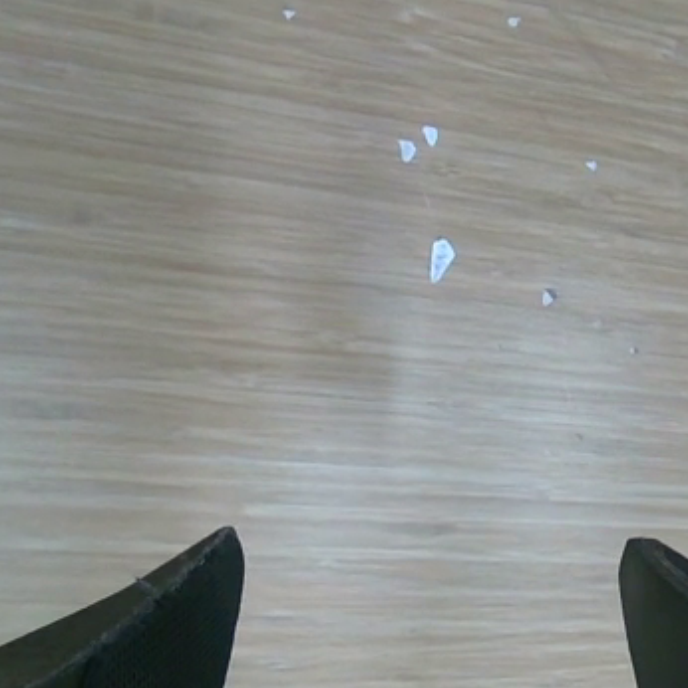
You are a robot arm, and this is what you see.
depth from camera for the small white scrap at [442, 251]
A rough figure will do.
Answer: approximately 300 millimeters
